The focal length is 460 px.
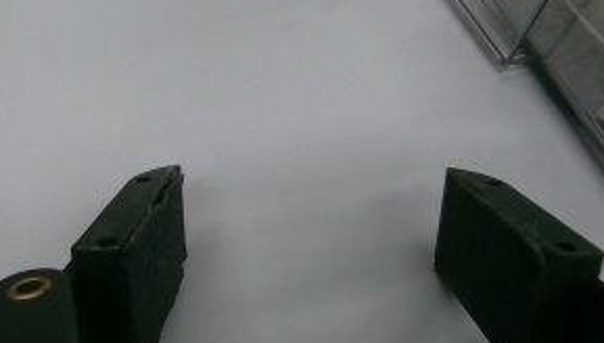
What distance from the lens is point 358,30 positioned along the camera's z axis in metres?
0.15

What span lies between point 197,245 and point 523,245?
0.07 metres

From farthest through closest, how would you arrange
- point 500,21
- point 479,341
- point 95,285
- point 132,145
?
point 500,21
point 132,145
point 479,341
point 95,285

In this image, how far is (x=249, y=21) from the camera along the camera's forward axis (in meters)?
0.15

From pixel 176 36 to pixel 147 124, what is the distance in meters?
0.04

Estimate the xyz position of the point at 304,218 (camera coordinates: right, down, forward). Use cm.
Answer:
(0.0, 1.2, 11.6)

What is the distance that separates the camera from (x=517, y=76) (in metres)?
0.14

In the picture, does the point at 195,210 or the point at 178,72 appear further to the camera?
the point at 178,72

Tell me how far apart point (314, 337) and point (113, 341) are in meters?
0.05

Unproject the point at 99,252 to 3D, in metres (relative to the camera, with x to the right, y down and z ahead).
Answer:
(-0.029, 0.012, 0.063)

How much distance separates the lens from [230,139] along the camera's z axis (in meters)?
0.13

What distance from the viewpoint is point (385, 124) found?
0.13m

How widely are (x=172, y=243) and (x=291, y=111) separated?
0.06 m

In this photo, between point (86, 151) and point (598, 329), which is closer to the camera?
point (598, 329)

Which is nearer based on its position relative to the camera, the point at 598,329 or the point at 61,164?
the point at 598,329

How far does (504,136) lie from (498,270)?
6.7 centimetres

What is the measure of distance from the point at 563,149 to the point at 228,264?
96 millimetres

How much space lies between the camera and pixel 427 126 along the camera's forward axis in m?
0.13

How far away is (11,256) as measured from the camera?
0.348 ft

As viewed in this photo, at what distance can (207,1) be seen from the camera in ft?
0.51

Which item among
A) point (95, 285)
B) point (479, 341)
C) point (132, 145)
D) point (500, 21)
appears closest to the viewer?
point (95, 285)

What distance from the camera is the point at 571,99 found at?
5.21 inches

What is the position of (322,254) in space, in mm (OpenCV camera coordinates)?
(5, 20, 111)
